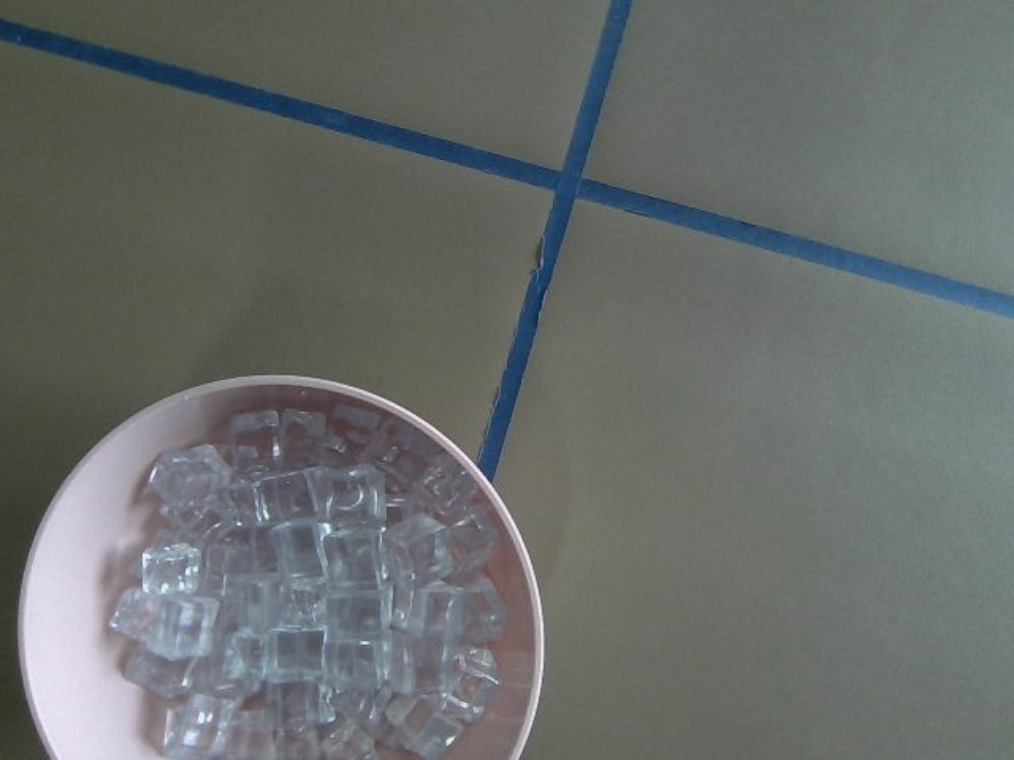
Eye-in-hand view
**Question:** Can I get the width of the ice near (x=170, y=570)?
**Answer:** Around 2.3 cm, I'd say.

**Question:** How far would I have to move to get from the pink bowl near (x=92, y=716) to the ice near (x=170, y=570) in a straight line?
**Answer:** 6.5 cm or so.

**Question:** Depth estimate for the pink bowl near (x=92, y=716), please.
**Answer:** The camera is 30.2 cm from the pink bowl near (x=92, y=716).

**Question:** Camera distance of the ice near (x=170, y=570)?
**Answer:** Close to 31.4 cm.

